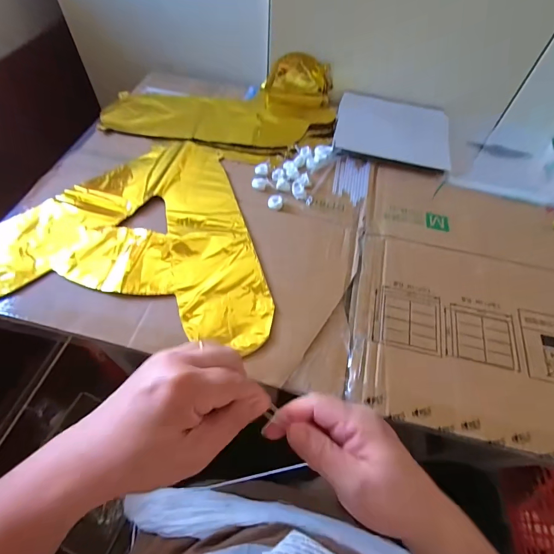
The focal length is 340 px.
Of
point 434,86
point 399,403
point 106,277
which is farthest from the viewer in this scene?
point 434,86

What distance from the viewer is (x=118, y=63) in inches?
34.94

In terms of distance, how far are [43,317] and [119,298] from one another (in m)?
0.083

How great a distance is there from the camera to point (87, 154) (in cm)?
56.1

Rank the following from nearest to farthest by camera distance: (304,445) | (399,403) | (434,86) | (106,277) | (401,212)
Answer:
(304,445) → (399,403) → (106,277) → (401,212) → (434,86)

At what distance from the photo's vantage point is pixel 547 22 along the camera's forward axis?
0.540m

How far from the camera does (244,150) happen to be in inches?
22.83

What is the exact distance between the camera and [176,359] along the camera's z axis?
0.212 m

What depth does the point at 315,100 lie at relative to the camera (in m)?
0.686

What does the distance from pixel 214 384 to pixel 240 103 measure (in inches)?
24.47

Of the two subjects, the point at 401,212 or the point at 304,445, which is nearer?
the point at 304,445

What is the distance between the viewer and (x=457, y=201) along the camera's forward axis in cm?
54.1

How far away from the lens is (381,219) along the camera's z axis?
20.09 inches

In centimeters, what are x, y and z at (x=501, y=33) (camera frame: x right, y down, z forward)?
(37.5, -40.8, 56.7)

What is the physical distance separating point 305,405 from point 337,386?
13.9 centimetres

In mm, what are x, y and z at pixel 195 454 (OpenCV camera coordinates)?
(-48, 106, 201)

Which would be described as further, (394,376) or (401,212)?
(401,212)

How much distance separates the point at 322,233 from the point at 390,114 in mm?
369

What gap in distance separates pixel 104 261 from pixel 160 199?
0.411 feet

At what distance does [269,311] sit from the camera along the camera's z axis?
411 millimetres

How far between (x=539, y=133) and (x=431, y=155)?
238 millimetres

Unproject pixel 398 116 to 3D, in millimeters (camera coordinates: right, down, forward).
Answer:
(242, -319, 676)
